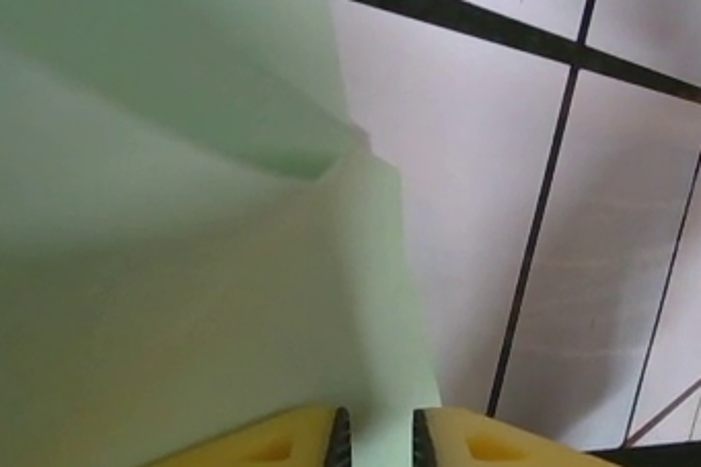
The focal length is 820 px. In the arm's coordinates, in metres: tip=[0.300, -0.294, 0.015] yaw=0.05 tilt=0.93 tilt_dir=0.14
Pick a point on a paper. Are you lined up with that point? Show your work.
Paper: at (23, 62)
Spot straight below the gripper: (319, 411)
Gap right in the image ≈ -0.031 m
Gap up in the image ≈ 0.051 m
Image right, in the arm's axes = (cos(yaw), sin(yaw)) = (cos(0.05), sin(0.05)) = (0.999, 0.050)
Image up, in the arm's axes = (-sin(yaw), cos(yaw)) = (-0.050, 0.999)
Move = gap right · image right + gap up · image up = -0.031 · (0.999, 0.050) + 0.051 · (-0.050, 0.999) = (-0.034, 0.049) m
New position = tip + move = (0.300, -0.294) + (-0.034, 0.049) = (0.266, -0.245) m
Length of the move = √((-0.034)² + 0.049²) = 0.060 m
Lined up (within 0.02 m)? 0.060 ≥ 0.02, so no
